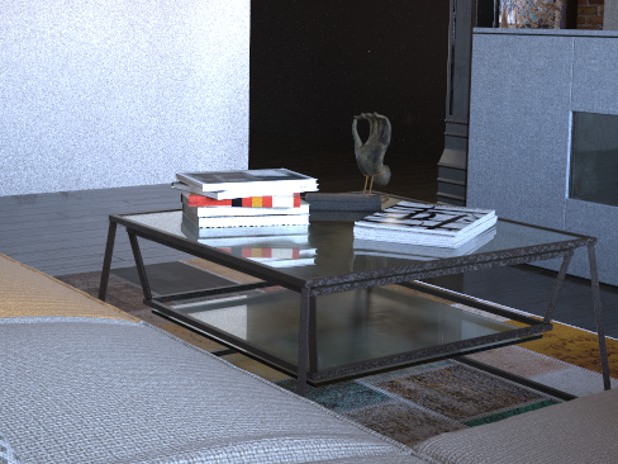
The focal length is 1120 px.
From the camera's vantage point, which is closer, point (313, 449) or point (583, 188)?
point (313, 449)

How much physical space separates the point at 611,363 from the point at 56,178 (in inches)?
133

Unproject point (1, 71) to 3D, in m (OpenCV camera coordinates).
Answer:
(-1.44, -0.75, 5.26)

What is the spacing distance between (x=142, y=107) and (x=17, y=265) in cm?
358

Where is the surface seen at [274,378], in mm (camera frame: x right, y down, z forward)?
(-82, 346, 2686)

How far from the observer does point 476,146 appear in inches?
163

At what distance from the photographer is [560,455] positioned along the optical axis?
1249 millimetres

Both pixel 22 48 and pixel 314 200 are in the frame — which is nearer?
pixel 314 200

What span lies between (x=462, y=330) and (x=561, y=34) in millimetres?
1678

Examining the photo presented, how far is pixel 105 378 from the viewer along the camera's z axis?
1362 millimetres

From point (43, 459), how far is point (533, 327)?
144 cm

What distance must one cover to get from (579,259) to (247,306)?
159 centimetres

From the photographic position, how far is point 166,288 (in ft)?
11.7

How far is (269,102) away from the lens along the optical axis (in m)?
8.62

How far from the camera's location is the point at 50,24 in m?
5.36

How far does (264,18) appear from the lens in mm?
8580

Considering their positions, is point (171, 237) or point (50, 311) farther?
point (171, 237)

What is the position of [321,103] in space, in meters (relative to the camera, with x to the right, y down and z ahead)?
(0.09, -0.93, 8.08)

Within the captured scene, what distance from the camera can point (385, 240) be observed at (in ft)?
7.54

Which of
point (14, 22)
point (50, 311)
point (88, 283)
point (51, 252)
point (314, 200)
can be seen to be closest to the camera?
point (50, 311)

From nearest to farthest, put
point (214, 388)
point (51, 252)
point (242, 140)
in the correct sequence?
1. point (214, 388)
2. point (51, 252)
3. point (242, 140)

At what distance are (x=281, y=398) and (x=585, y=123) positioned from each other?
255 cm

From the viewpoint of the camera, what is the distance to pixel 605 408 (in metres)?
1.40
